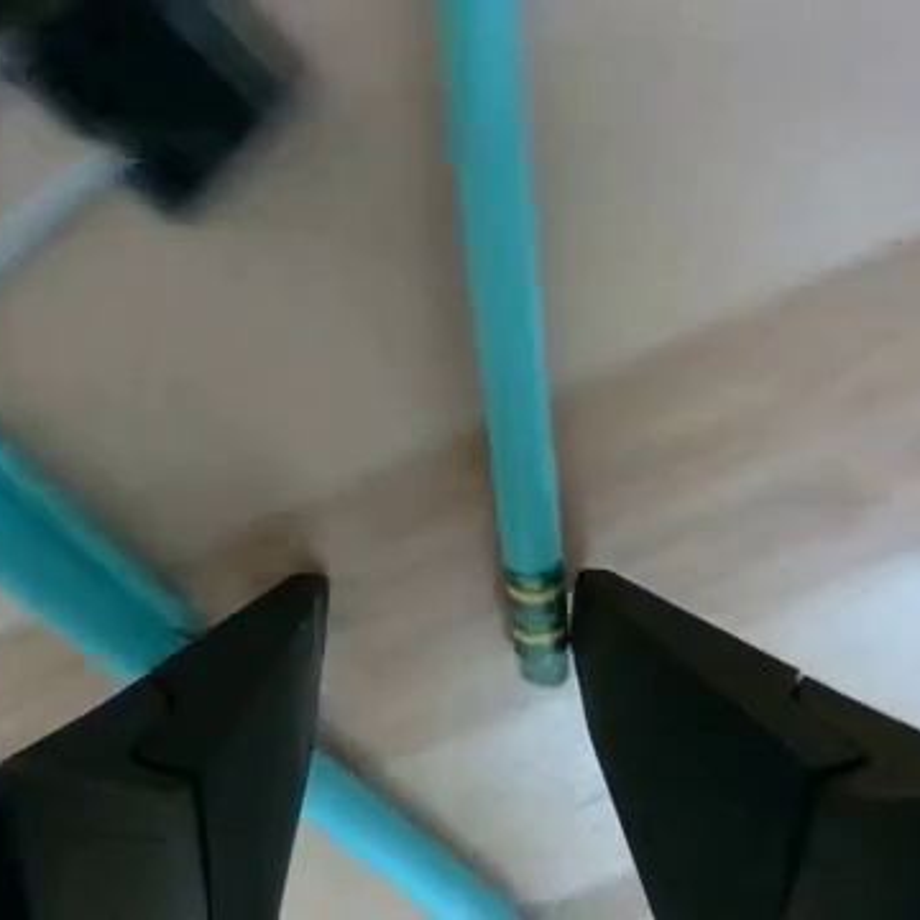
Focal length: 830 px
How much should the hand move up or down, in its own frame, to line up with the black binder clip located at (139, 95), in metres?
up: 0.062 m
